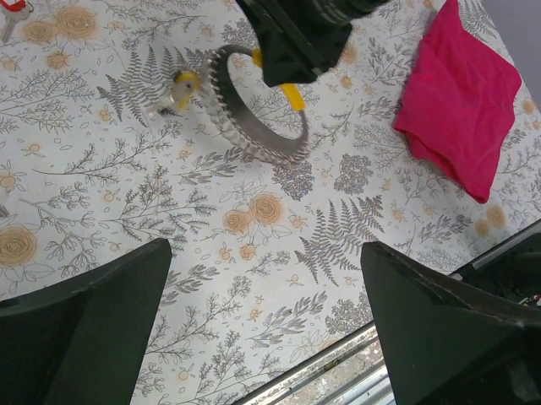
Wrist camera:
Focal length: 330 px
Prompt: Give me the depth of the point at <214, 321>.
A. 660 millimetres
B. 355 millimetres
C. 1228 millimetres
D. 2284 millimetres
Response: B. 355 millimetres

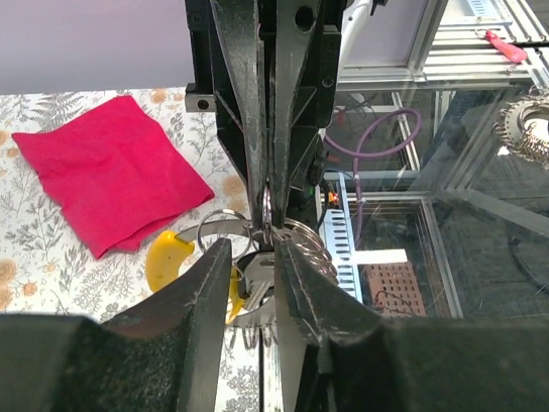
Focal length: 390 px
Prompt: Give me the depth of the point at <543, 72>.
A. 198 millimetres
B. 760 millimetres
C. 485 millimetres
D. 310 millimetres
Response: B. 760 millimetres

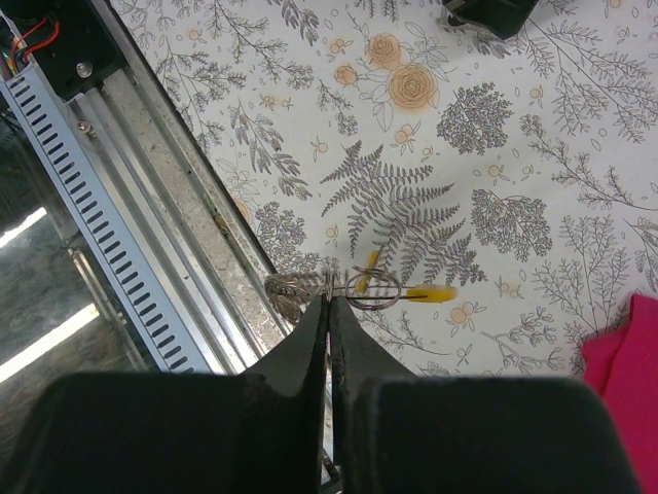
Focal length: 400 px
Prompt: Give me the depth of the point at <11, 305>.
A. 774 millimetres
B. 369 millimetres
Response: B. 369 millimetres

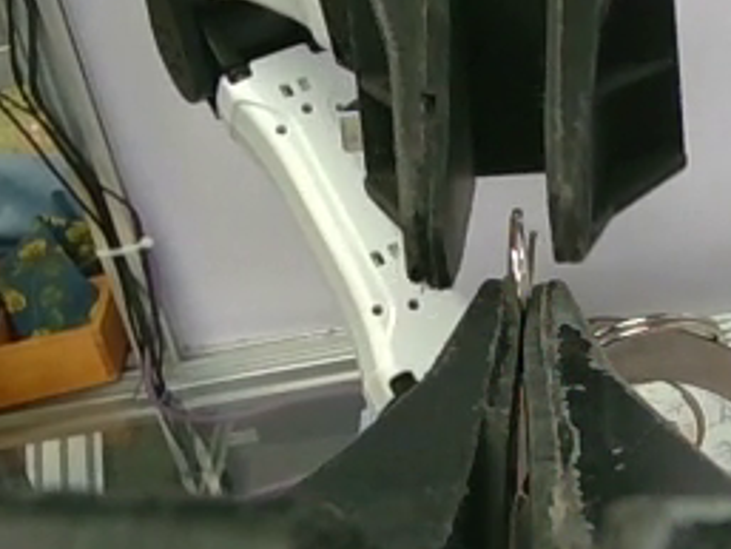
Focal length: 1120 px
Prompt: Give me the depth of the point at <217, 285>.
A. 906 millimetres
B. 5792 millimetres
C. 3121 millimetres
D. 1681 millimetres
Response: A. 906 millimetres

